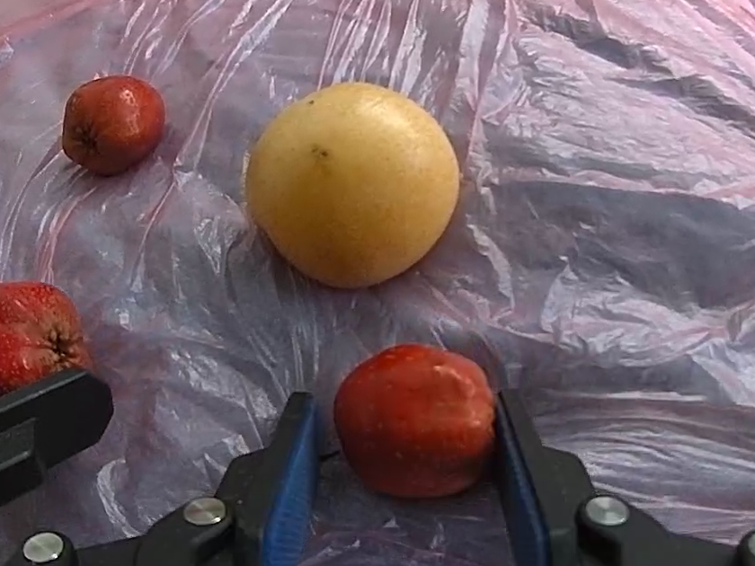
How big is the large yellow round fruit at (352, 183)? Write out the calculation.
True size ≈ 4.9 cm
Edges: (281, 254), (425, 111)
Size in pixels = √((425 - 281)² + (254 - 111)²) = 203 px
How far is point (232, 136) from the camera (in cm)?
16.4
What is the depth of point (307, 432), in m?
0.106
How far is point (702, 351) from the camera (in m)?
0.127
